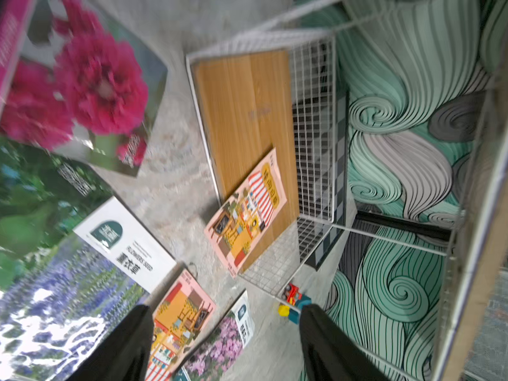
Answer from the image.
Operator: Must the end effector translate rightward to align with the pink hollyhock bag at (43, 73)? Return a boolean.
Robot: False
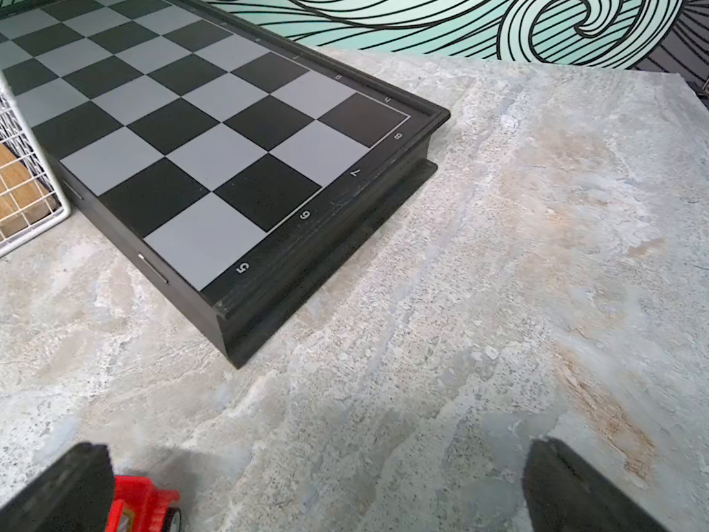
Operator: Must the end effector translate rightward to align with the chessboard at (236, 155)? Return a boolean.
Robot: False
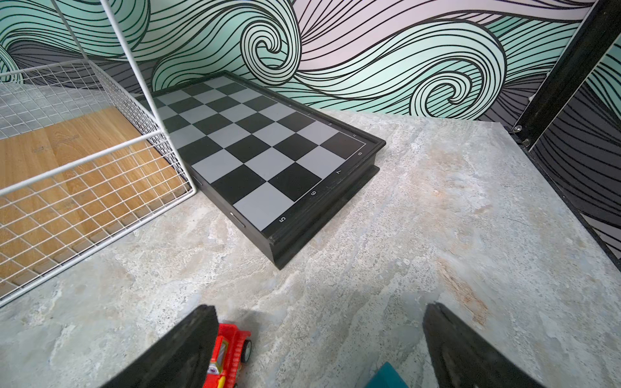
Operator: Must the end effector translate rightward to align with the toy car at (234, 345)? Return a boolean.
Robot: False
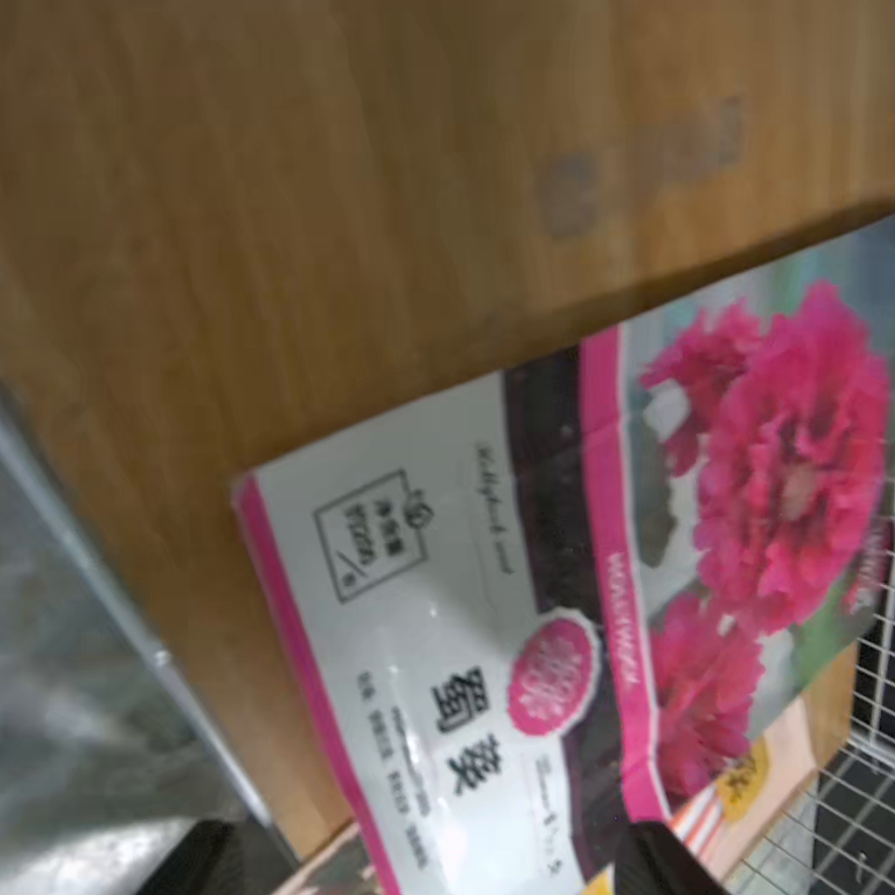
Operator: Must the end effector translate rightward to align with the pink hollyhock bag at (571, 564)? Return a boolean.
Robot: True
